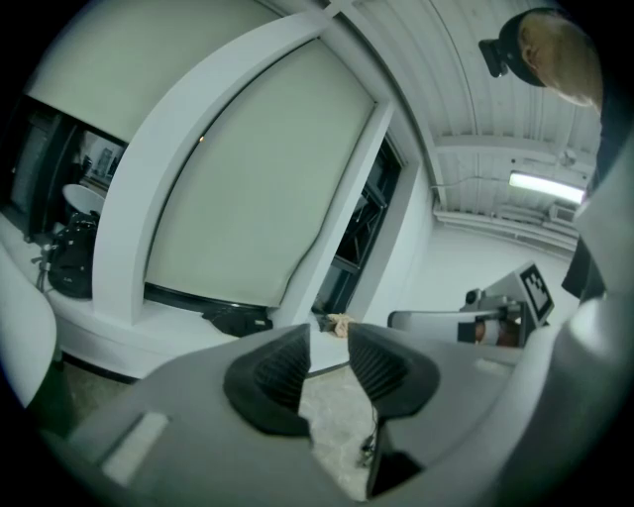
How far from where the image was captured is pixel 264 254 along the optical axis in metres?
0.749

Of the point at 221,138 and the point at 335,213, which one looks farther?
the point at 335,213

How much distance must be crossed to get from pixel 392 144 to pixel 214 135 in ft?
5.310

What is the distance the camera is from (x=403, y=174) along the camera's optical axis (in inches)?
57.76

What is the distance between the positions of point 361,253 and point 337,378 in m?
1.288

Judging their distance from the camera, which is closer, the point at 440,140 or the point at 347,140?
the point at 347,140

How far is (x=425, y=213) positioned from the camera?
1774 millimetres

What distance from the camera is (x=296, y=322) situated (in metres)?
0.792

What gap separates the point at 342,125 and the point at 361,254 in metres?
1.146

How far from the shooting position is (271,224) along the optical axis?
2.401 ft

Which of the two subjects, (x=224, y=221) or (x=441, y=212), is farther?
(x=441, y=212)

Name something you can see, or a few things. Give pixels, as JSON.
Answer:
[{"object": "ceiling tube", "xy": [545, 187]}]

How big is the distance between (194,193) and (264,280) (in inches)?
21.51

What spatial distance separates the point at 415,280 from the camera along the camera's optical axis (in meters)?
2.073

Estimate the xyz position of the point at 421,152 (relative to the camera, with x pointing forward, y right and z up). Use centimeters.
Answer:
(136.0, 117.5, 117.3)

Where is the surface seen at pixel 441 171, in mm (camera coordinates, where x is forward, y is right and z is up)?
(1432, 1499, 1002)

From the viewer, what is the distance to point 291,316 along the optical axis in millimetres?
795

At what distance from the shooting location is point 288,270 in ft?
2.844
